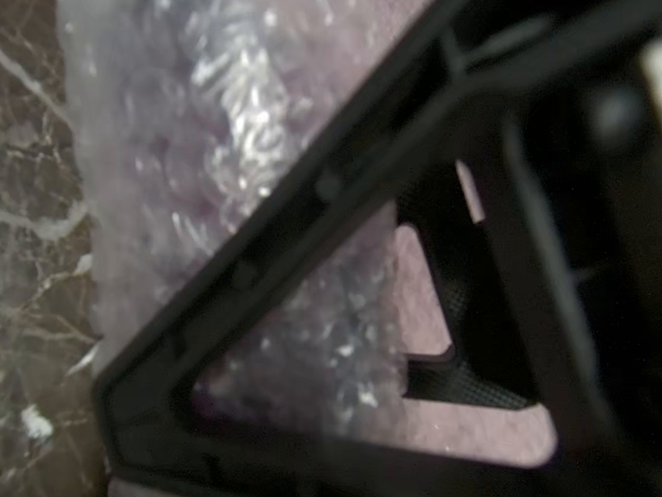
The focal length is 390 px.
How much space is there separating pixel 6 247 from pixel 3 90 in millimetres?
35

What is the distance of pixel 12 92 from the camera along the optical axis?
0.088 metres

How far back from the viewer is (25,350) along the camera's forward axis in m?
0.080

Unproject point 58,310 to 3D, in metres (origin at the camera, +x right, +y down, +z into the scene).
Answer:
(-0.065, 0.014, 0.085)

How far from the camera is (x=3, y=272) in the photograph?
80 millimetres

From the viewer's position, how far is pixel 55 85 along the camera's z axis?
9.4 centimetres

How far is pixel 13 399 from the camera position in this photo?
3.02 inches

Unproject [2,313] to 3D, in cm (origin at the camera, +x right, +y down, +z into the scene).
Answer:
(-7.3, 1.3, 7.8)

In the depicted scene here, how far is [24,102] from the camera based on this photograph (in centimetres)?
8.9

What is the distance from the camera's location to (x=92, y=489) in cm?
8.3

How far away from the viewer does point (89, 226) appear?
0.306ft

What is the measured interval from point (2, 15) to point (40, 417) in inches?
3.48

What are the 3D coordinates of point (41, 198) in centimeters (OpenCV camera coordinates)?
(-6.9, -1.1, 8.8)

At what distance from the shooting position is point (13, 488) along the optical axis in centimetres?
7.4
